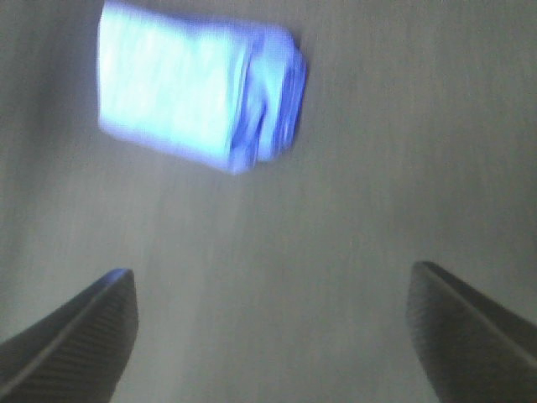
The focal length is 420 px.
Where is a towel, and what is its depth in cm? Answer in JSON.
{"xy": [196, 91], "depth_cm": 34.5}
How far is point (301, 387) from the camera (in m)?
0.363
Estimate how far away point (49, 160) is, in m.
0.447
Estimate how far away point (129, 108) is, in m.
0.375
